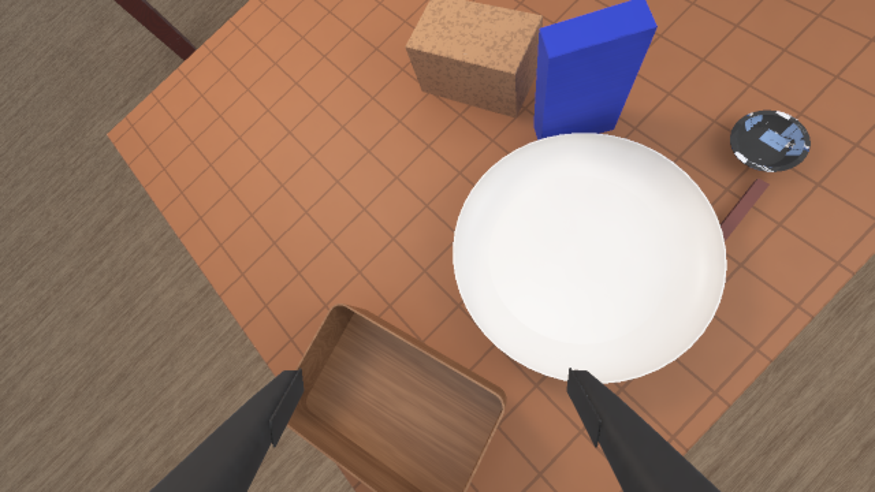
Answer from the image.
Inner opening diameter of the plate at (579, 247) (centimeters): 21.5 centimetres
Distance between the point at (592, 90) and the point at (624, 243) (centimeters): 13.5 centimetres
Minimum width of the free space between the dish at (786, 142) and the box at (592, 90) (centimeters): 9.4 centimetres
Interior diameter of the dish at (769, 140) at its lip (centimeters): 5.1 centimetres
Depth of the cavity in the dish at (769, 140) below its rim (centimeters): 1.0 centimetres
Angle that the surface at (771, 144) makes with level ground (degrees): 0°
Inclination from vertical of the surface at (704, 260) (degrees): 50°
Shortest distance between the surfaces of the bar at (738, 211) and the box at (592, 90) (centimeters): 12.4 centimetres
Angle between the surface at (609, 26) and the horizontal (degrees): 0°
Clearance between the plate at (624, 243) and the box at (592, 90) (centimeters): 0.5 centimetres
